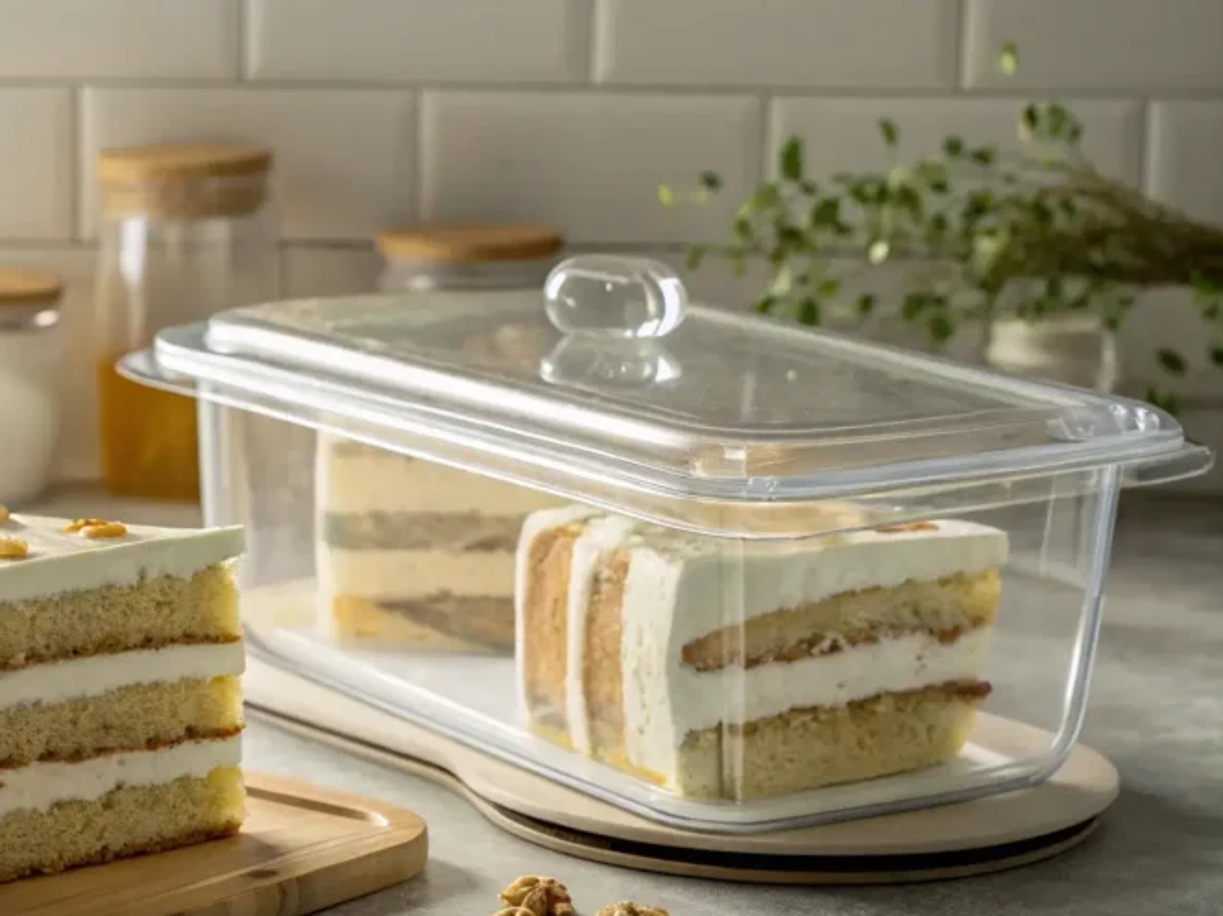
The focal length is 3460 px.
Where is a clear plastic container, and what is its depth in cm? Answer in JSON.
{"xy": [671, 540], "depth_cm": 98.1}
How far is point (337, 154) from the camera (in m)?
1.397
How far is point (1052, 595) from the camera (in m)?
1.011
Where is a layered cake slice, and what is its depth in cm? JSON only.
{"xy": [754, 650], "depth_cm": 97.6}
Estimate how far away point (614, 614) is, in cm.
99.7
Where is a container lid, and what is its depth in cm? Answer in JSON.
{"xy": [665, 399], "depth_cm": 98.6}
